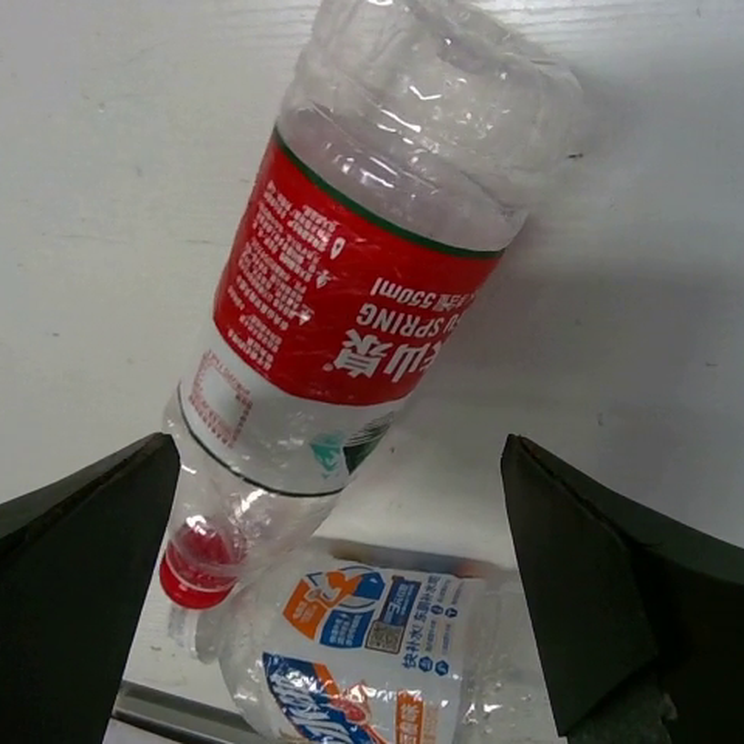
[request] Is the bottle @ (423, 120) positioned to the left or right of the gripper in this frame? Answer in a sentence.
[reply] To line up with the bottle @ (423, 120), the gripper must shift right.
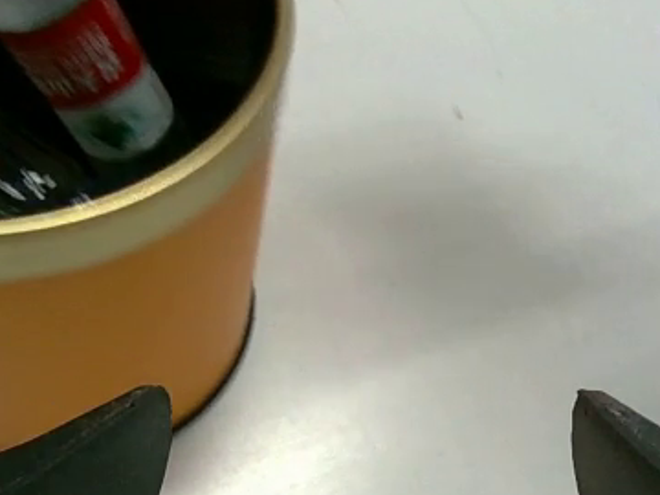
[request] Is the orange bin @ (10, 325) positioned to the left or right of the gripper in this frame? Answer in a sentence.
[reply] To line up with the orange bin @ (10, 325), the gripper must shift left.
